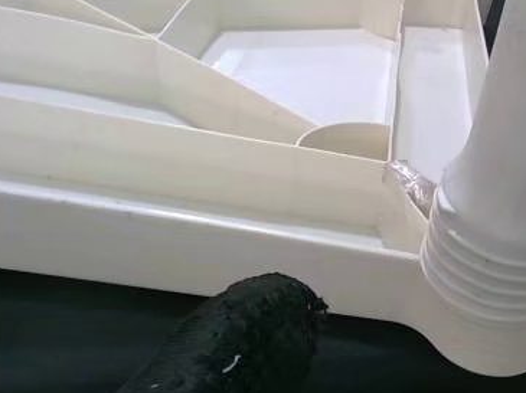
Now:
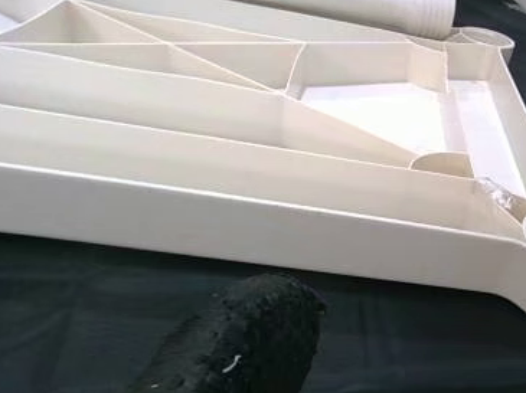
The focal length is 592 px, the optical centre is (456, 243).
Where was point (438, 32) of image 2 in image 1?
out of view
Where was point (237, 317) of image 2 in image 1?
on the gripper
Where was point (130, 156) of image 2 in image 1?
out of view
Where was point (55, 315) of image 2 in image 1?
out of view
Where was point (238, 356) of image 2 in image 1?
on the gripper
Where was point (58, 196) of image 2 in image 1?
out of view
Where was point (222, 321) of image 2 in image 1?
on the gripper
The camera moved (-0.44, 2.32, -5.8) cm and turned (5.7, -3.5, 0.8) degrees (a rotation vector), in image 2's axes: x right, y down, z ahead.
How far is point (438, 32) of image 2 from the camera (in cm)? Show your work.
Same point in image 1: out of view, so can't triangulate
Depth by eye: about 47.5 cm
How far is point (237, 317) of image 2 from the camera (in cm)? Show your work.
Same point in image 1: it moves with the camera, so can't triangulate
Depth by eye: about 7.6 cm
